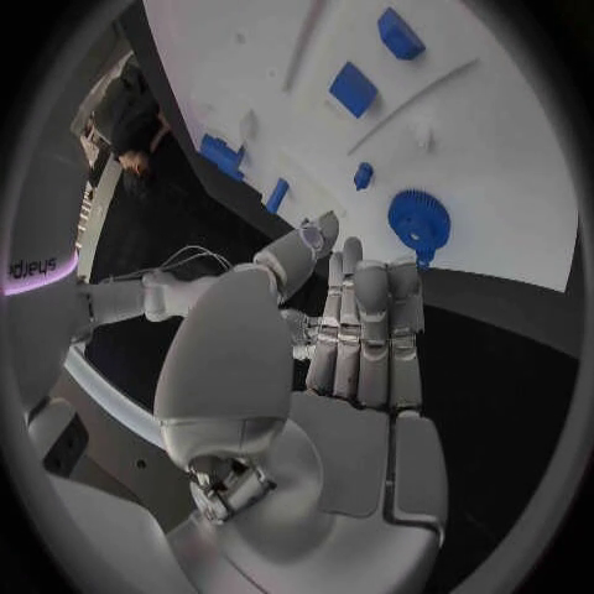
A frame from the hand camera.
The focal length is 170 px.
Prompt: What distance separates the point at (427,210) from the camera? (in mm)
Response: Somewhere near 105 millimetres.

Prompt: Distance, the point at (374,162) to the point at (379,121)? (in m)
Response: Best guess: 0.039 metres.

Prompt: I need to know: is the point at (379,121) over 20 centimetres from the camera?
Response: No.

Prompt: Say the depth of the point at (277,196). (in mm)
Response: Somewhere near 194 millimetres.

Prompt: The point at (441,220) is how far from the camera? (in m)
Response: It's about 0.102 metres away.

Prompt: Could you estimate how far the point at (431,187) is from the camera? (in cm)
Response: 9.6 centimetres or so.

